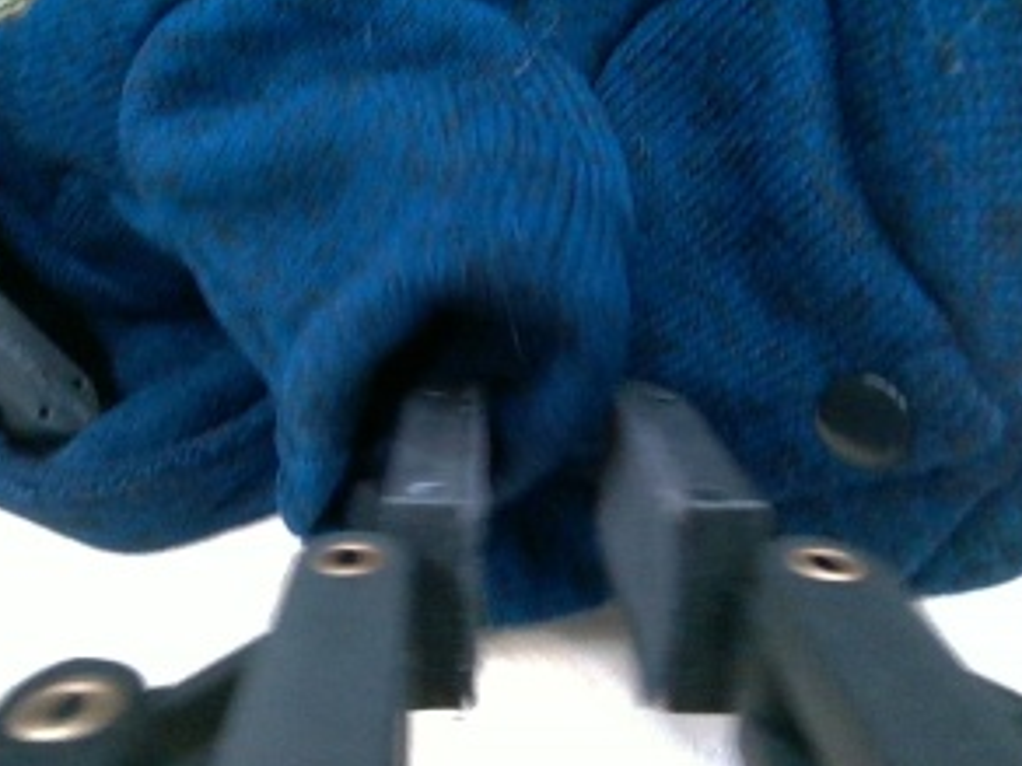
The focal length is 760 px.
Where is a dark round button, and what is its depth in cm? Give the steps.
Pixel: (866, 421)
Edge pixels: (831, 386), (905, 460)
Size in pixels = sqrt((905 - 831)**2 + (460 - 386)**2) = 105 px
Physical size ~ 1.3 cm
Distance from the camera = focal length * physical size / size in pixels = 760 * 1.3 / 105 = 9.4 cm
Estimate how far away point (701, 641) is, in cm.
7.5
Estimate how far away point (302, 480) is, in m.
0.103
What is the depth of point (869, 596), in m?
0.063
